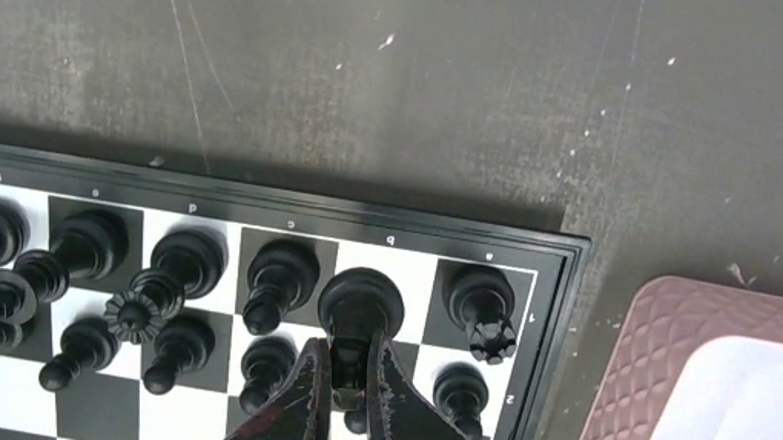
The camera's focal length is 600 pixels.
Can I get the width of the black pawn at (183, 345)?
1.8 cm
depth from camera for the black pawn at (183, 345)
22.1 cm
